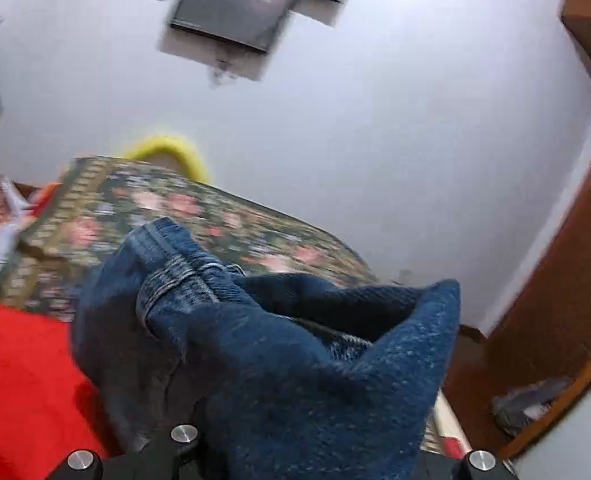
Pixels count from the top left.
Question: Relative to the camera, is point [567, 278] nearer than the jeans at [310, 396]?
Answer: No

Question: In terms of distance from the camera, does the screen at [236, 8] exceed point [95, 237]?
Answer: Yes

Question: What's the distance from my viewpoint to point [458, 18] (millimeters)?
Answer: Roughly 1178 mm.

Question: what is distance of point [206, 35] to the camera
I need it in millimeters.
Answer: It's roughly 1062 mm from the lens.

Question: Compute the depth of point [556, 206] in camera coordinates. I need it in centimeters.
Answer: Maybe 173.2 cm.

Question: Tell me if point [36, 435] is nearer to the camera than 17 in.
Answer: Yes

